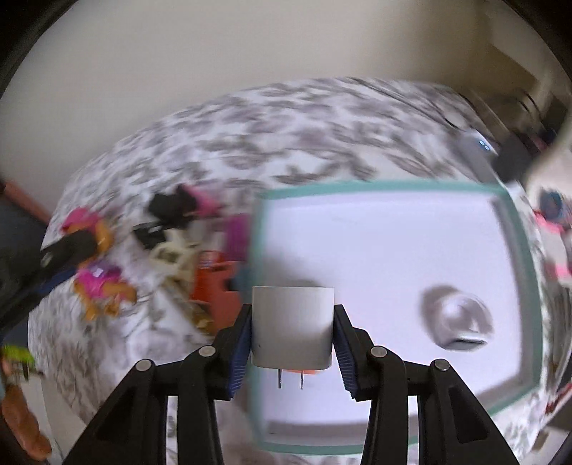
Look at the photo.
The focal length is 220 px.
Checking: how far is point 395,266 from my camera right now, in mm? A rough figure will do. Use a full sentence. The image puts point 395,266 at a depth of 184 millimetres.
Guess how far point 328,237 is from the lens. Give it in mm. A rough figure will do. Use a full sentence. Measured from the camera, point 328,237 is 207 millimetres away.
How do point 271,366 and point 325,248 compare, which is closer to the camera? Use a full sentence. For point 271,366 versus point 325,248, closer to the camera is point 271,366.
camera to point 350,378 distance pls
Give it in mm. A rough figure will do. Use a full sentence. From the look of it, point 350,378 is 72 millimetres from the camera.
